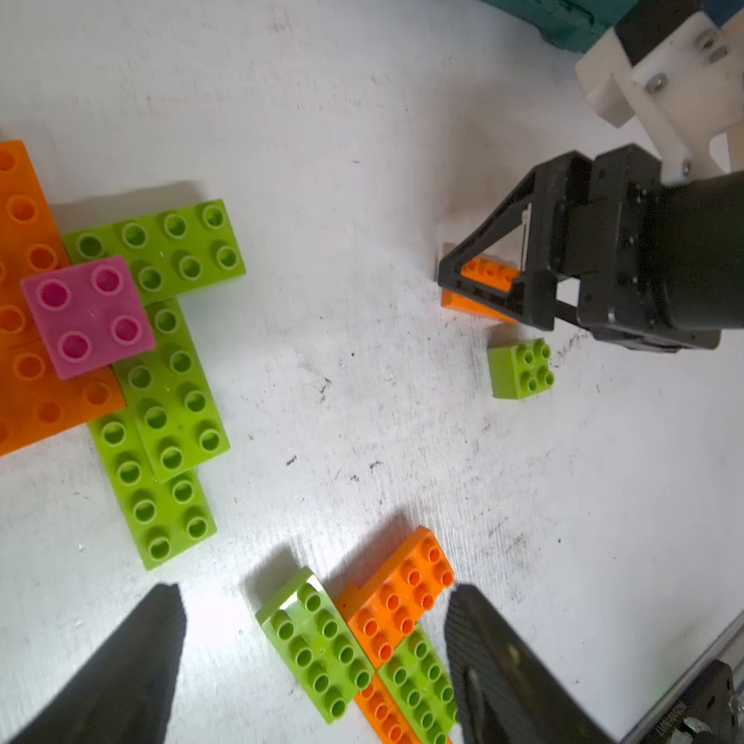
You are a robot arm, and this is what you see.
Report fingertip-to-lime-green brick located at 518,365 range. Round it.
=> ~8 in
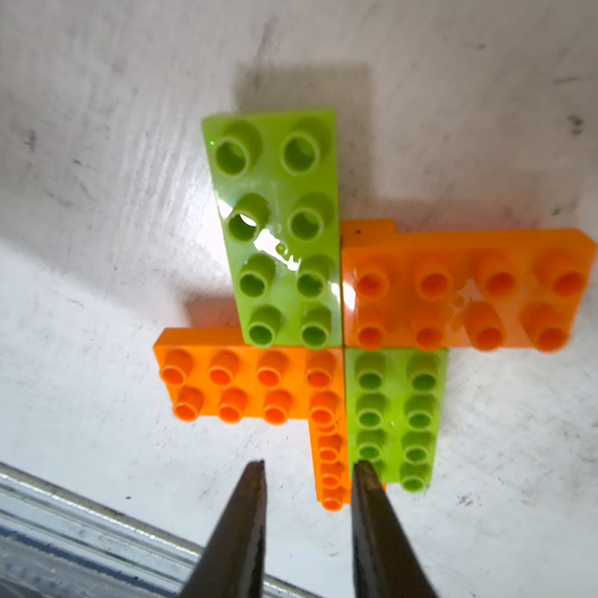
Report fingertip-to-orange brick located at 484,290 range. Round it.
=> ~3 in
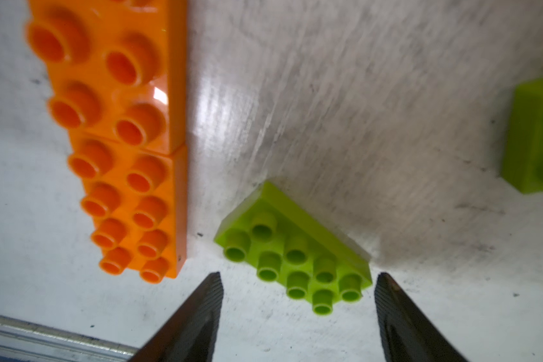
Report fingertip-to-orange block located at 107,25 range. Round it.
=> ~4 in
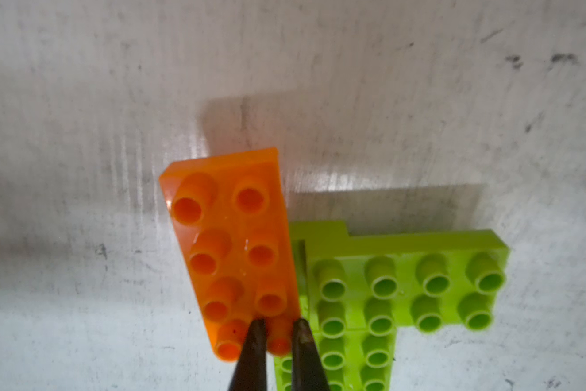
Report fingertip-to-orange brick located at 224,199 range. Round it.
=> ~2 in
